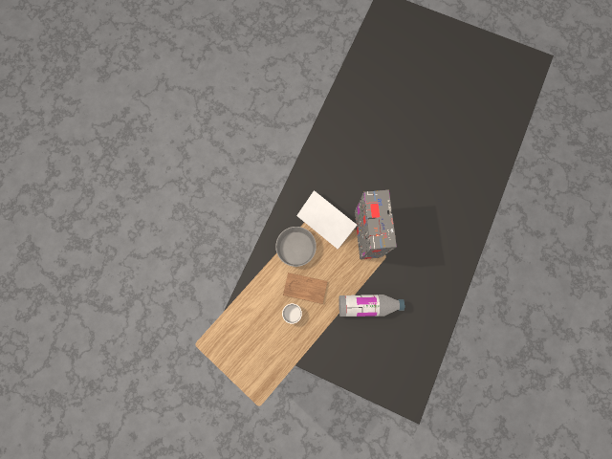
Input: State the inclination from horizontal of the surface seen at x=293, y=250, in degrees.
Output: 0 deg
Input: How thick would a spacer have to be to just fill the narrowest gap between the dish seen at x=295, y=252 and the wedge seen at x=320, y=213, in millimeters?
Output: 25 millimeters
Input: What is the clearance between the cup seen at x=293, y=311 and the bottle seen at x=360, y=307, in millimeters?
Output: 102 millimeters
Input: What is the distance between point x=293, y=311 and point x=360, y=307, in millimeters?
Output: 185 millimeters
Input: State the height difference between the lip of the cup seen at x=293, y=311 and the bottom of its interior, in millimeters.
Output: 35 millimeters
